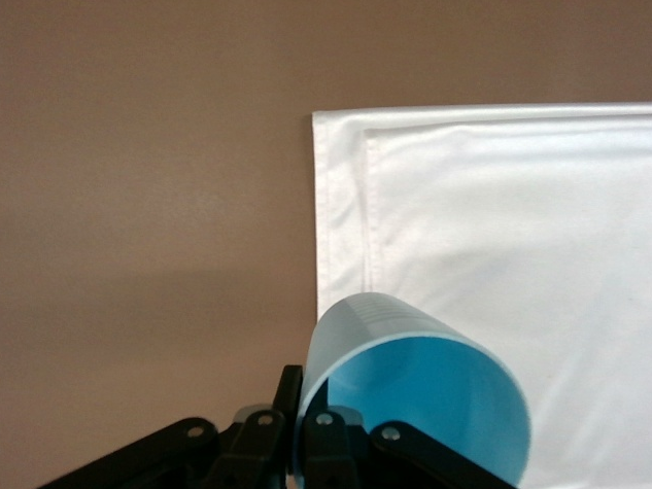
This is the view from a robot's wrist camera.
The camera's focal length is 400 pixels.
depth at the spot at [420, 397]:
18.8 cm.
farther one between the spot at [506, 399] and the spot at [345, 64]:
The spot at [345, 64].
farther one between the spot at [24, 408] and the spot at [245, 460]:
The spot at [24, 408].
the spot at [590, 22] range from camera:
33.8 cm.
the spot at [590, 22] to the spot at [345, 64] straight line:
21.2 cm.
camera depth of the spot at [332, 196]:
34.5 cm.
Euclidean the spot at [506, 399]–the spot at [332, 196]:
23.5 cm.
